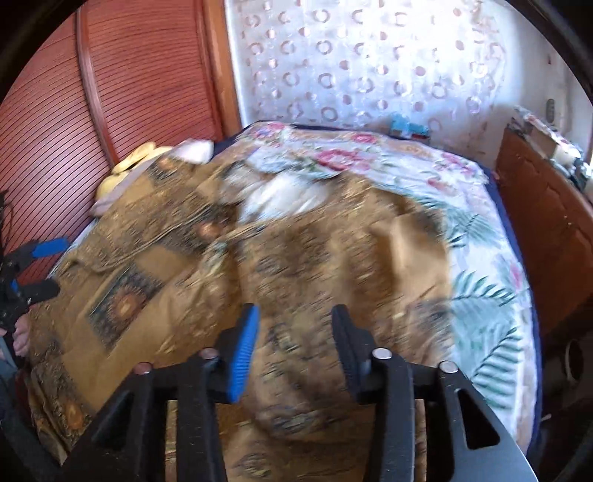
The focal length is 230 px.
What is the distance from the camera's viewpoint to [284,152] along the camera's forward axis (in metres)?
0.996

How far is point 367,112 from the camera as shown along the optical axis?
5.039 feet

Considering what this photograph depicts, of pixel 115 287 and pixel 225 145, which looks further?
pixel 225 145

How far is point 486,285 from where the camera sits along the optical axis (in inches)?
6.30

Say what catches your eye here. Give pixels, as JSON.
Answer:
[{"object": "leaf-print sheet", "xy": [493, 296]}]

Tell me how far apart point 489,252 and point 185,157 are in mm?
477

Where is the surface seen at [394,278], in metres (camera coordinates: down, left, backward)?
(0.018, -0.069, -0.151)

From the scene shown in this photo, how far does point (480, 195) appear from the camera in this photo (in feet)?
2.282

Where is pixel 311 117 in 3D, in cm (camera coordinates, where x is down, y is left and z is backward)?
(-117.9, -13.3, -175.6)

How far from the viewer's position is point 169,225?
217mm

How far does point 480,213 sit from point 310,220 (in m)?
0.778

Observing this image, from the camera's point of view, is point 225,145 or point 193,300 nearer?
point 193,300

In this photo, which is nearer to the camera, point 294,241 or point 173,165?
point 294,241

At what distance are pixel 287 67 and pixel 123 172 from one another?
1.659m

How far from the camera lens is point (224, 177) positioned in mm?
271

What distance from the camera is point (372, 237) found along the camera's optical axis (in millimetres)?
180

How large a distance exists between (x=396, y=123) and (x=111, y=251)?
1.861 meters

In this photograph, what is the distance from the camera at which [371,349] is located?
7.2cm
